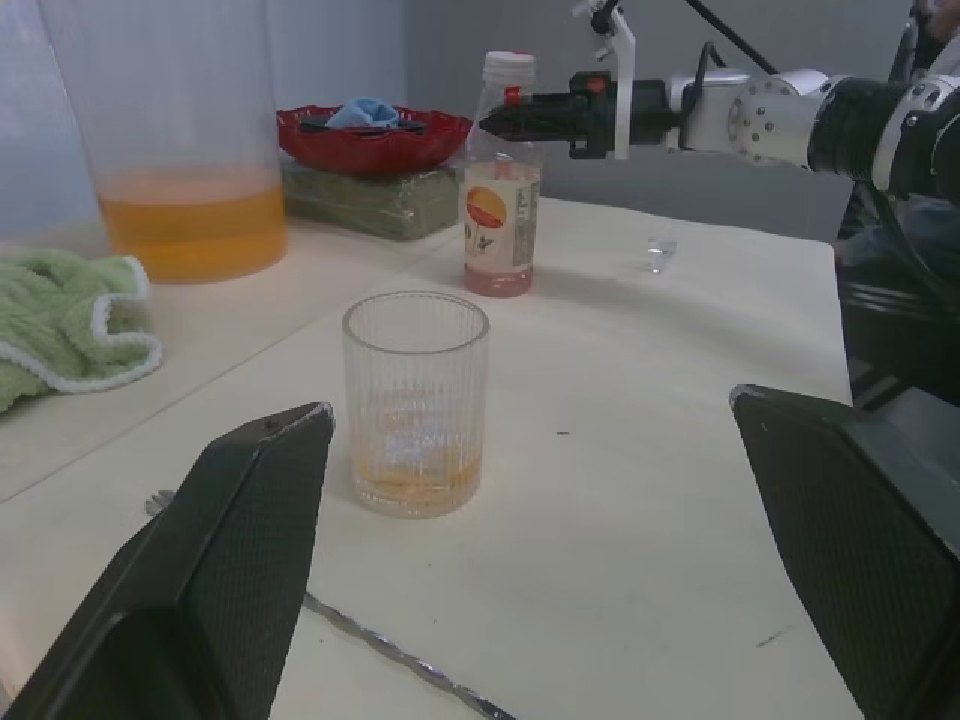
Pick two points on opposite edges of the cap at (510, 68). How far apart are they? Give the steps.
True size ≈ 4.0 cm
Endpoints: (485, 66), (534, 70)
Size in the image = √((534 − 485)² + (70 − 66)²) = 49 px
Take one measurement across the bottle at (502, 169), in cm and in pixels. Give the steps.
True size ≈ 19.4 cm
Endpoints: (493, 296), (511, 52)
Size in the image = √((511 − 493)² + (296 − 52)²) = 245 px
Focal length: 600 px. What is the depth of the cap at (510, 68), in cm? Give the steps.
Distance from the camera = focal length × true size / size in the image = 600 × 4.0 / 49 = 49.0 cm
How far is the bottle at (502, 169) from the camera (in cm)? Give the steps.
Distance from the camera = focal length × true size / size in the image = 600 × 19.4 / 245 = 47.5 cm
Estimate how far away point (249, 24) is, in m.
0.47
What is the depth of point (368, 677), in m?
0.22
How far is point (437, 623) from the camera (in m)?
0.24
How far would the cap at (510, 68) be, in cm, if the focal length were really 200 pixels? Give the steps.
Distance from the camera = focal length × true size / size in the image = 200 × 4.0 / 49 = 16.3 cm
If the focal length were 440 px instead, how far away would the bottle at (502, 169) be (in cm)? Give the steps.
Distance from the camera = focal length × true size / size in the image = 440 × 19.4 / 245 = 34.8 cm
